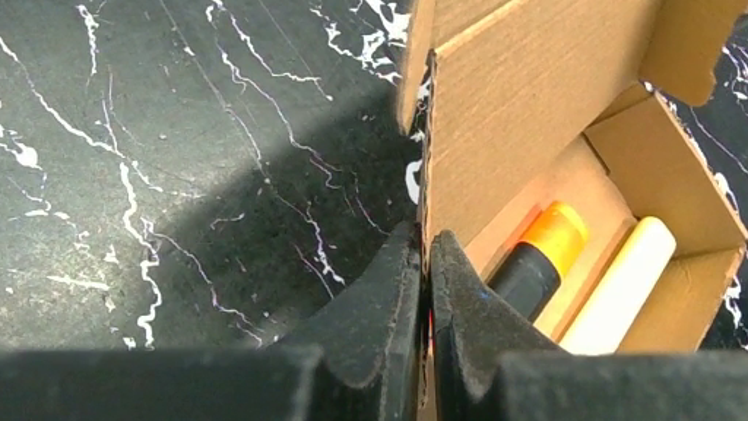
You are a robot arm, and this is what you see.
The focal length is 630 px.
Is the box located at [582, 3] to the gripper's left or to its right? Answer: Right.
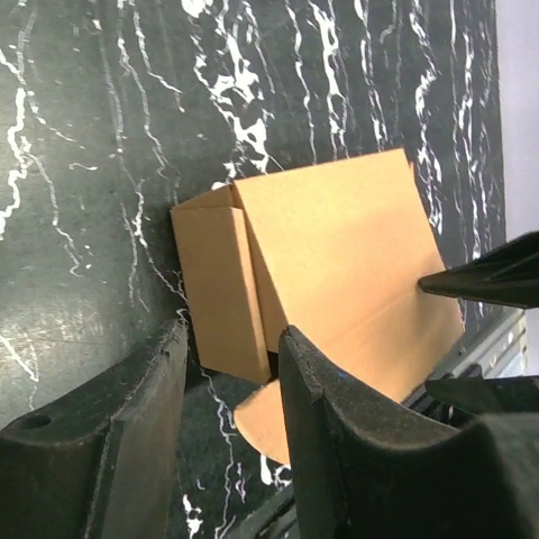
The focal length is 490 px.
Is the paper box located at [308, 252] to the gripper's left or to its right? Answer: Right.
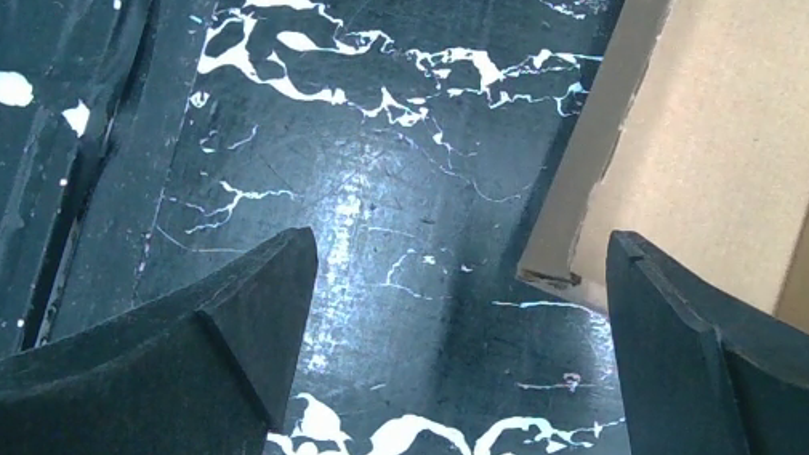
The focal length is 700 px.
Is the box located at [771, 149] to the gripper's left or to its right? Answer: Right.
